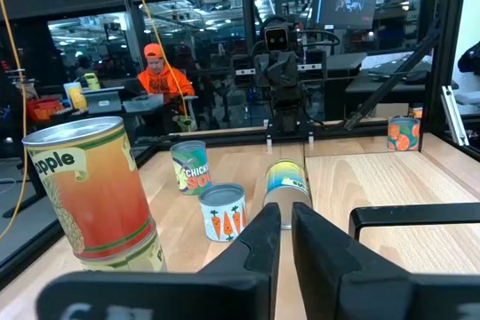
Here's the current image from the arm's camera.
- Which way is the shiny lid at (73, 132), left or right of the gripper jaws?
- Left, as far as I can tell.
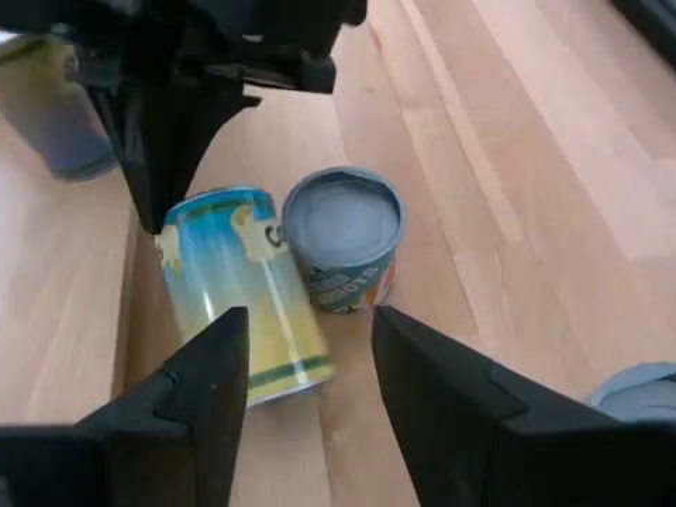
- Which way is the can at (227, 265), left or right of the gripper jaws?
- Left, as far as I can tell.
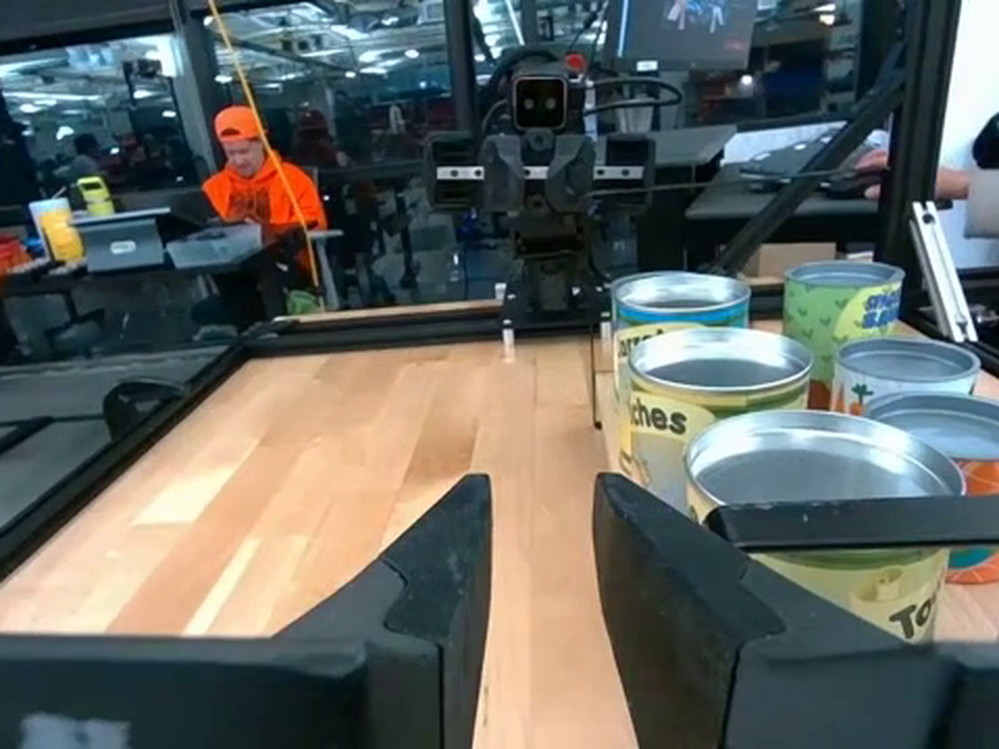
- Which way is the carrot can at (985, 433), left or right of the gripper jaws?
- Right, as far as I can tell.
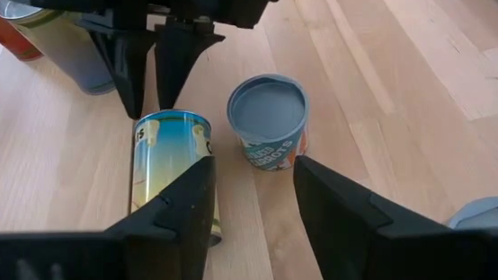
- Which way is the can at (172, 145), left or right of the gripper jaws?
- Left, as far as I can tell.
